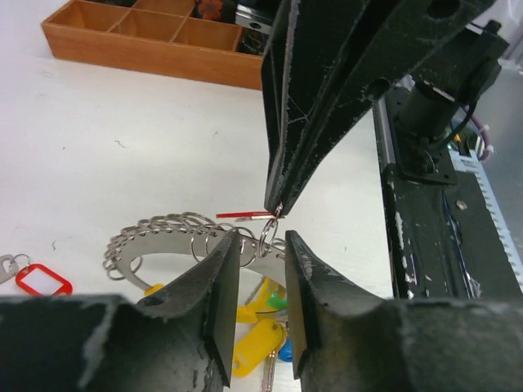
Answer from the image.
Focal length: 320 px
After trading the spots of the yellow tag at (x=265, y=338) and the red tag at (x=35, y=279), which way would the red tag at (x=35, y=279) have moved in the picture, left or right? Format: JSON
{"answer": "right"}

If the key at (x=6, y=273) were exchanged with the yellow tag at (x=265, y=338), would the key at (x=6, y=273) have to travel rightward in the camera's view? Format: JSON
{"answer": "yes"}

If a scanner read this picture from top to bottom, which of the yellow tag at (x=265, y=338) or the red tag at (x=35, y=279) would get scanned last? Format: JSON
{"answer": "the yellow tag"}

